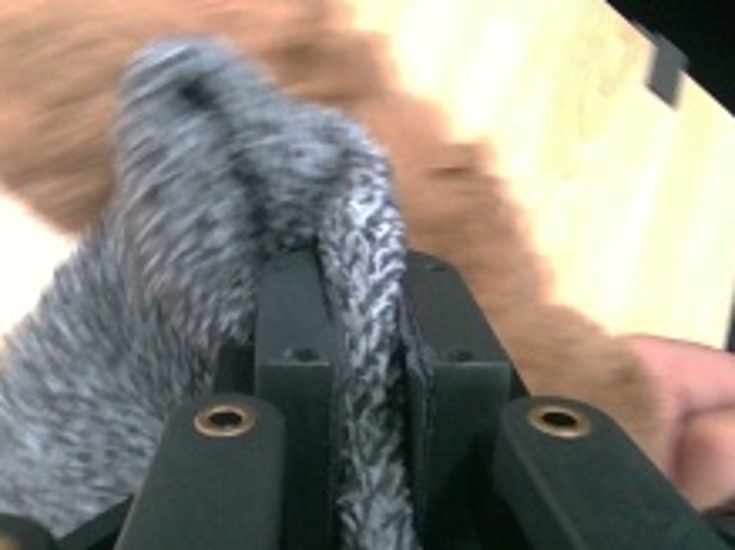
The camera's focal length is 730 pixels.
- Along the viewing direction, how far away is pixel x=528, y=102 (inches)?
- The depth is 13.8 in.
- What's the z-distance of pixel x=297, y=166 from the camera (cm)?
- Its depth is about 11.8 cm.
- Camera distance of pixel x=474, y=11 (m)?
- 0.360 m, roughly.
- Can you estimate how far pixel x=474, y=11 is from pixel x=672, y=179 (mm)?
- ~130 mm
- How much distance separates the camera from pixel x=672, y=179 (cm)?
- Looks like 38.2 cm.
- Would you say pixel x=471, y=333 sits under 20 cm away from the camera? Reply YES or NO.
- YES.
